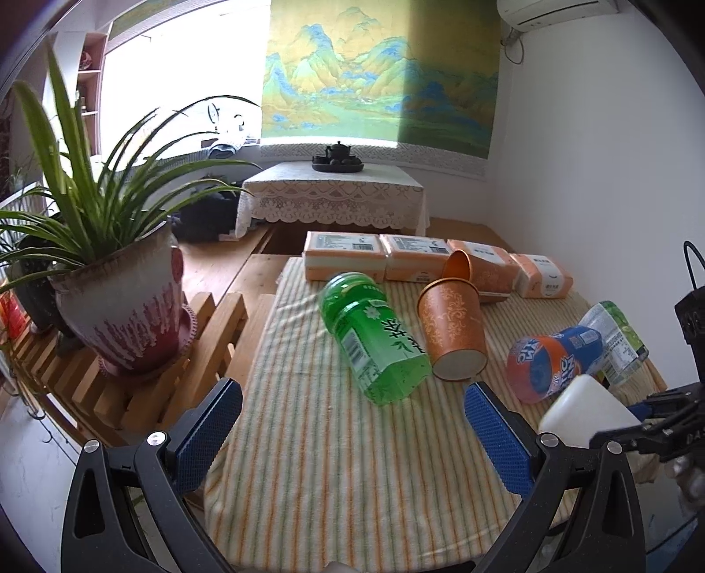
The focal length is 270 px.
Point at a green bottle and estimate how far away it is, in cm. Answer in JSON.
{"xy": [387, 362], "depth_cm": 19.0}
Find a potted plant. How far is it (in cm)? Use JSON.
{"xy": [121, 327], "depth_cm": 17.3}
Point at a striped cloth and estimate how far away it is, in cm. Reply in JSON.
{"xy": [319, 474], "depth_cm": 16.7}
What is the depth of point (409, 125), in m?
1.384
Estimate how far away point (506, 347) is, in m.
0.291
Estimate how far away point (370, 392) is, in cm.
19.7
